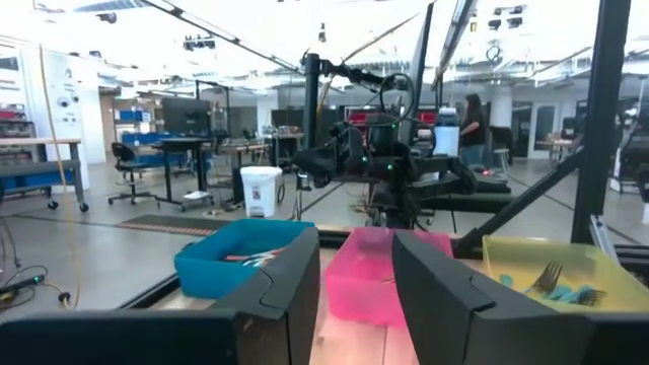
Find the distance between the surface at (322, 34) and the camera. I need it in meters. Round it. around 5.00 m
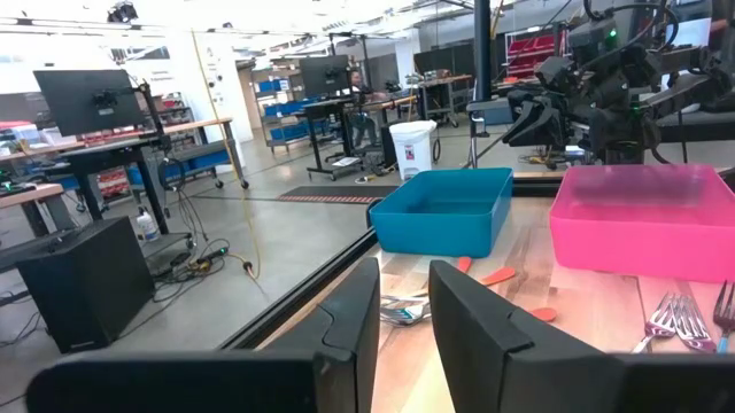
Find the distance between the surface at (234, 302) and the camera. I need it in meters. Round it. around 2.29 m
